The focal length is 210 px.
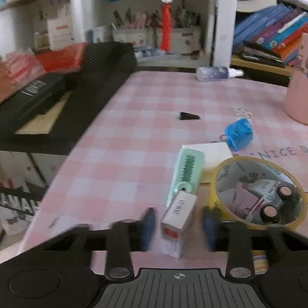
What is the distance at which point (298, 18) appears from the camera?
385 mm

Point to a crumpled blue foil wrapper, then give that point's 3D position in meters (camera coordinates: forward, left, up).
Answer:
(239, 134), at (0.235, -0.103, 0.024)

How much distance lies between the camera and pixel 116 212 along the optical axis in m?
0.20

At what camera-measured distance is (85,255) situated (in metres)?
0.07

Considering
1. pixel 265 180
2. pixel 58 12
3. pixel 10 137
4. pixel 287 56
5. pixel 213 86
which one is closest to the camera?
pixel 265 180

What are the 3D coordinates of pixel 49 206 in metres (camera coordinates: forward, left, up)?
(0.207, 0.119, -0.057)

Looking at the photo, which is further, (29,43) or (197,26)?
(29,43)

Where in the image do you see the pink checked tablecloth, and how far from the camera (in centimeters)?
(129, 148), 27.5 centimeters

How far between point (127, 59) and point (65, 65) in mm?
150

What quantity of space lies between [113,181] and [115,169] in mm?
19

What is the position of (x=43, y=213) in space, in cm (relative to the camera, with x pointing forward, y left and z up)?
(20.1, 12.4, -6.3)

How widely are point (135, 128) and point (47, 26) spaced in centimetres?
82.4

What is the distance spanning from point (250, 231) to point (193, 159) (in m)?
0.12

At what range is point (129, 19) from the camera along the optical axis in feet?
1.97

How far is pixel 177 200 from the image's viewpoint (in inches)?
5.59

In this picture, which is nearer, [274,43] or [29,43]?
[274,43]

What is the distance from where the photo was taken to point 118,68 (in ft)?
1.41

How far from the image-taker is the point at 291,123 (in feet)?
1.03

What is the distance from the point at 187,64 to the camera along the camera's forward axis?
0.56m
